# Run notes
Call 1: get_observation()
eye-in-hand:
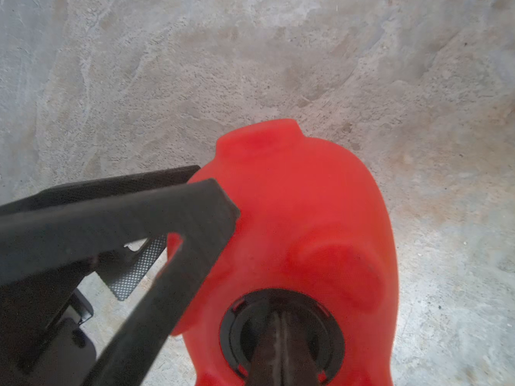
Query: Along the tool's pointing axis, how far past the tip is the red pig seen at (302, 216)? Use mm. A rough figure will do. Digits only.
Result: 7
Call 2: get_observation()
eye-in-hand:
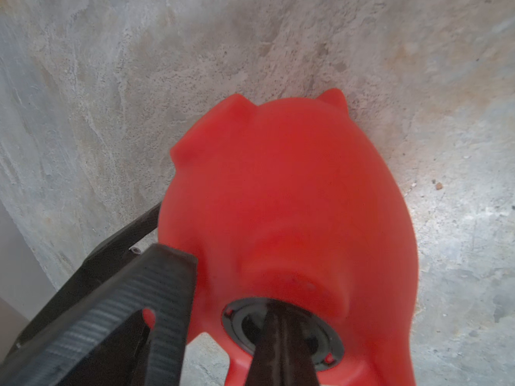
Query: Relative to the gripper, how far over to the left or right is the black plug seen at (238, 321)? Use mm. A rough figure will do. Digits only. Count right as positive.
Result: -15
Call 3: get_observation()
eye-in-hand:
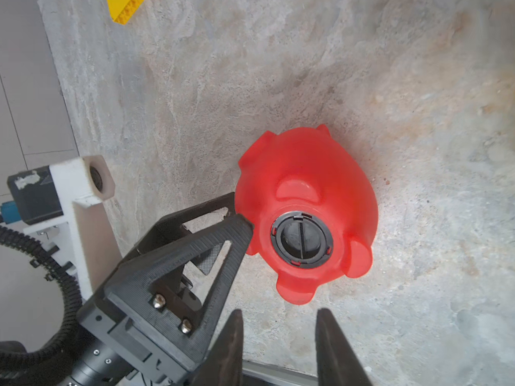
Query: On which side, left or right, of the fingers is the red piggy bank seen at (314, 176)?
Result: right
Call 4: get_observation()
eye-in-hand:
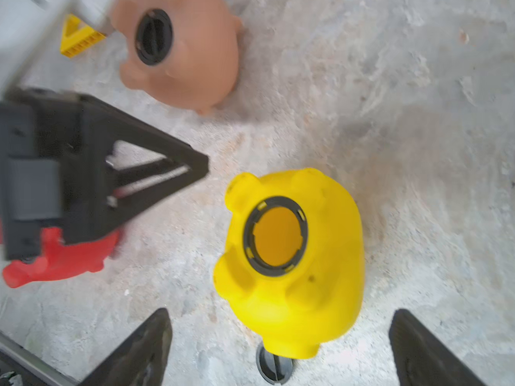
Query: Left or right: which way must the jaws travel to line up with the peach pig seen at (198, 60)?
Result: left
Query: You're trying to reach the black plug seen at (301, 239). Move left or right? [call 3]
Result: right
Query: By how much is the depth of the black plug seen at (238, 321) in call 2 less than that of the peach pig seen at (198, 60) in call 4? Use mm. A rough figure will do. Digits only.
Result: 131
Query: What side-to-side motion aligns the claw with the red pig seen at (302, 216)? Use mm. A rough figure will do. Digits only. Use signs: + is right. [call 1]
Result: +7
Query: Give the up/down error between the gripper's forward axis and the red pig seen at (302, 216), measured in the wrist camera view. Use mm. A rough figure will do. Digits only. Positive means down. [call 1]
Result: -38
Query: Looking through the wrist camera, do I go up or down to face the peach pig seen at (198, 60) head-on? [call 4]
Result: up
